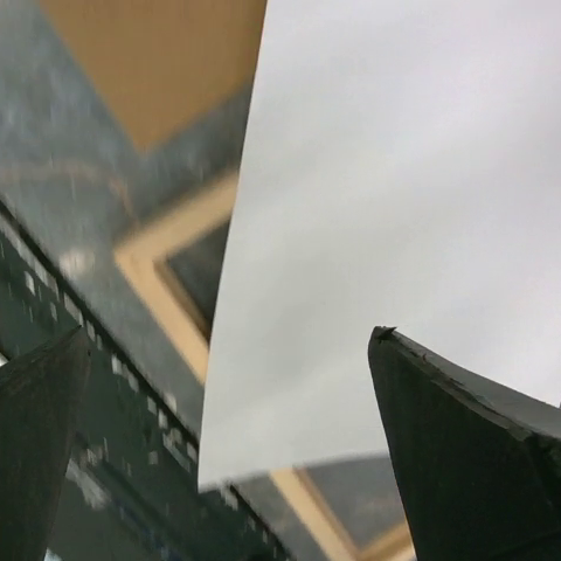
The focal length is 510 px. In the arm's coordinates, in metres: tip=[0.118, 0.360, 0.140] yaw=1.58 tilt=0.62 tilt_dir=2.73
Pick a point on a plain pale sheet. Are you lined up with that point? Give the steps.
Plain pale sheet: pixel (464, 129)
Spot straight below the gripper: (166, 243)
Error right in the picture ~ 0.178 m
Error up in the picture ~ 0.053 m
Picture right, in the arm's axes = (cos(yaw), sin(yaw)) = (cos(1.58), sin(1.58)) = (-0.009, 1.000)
Picture up, in the arm's axes = (-sin(yaw), cos(yaw)) = (-1.000, -0.009)
Move = error right * picture right + error up * picture up = 0.178 * (-0.009, 1.000) + 0.053 * (-1.000, -0.009) = (-0.055, 0.178) m
Target = tip + move = (0.118, 0.360) + (-0.055, 0.178) = (0.063, 0.538) m
Length of the move = sqrt((-0.055)**2 + 0.178**2) = 0.186 m
Lined up (within 0.02 m)? 0.186 >= 0.02, so no
